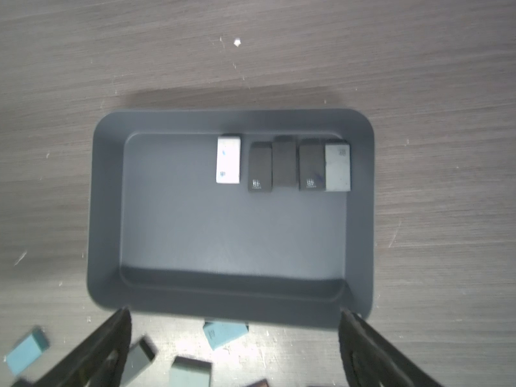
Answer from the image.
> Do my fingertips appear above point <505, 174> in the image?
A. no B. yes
A.
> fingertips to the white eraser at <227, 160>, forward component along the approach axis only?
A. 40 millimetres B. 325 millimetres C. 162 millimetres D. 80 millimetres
C.
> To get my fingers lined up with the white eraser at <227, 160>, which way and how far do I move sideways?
left 14 millimetres
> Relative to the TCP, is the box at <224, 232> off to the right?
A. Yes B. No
B.
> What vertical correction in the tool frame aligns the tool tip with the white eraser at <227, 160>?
up 15 millimetres
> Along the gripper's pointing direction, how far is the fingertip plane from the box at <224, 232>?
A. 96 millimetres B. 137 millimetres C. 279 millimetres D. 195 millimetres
B.
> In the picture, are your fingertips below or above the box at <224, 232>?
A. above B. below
B.
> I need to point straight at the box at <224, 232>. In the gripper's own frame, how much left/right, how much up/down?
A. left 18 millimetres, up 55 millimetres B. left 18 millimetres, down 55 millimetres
B.
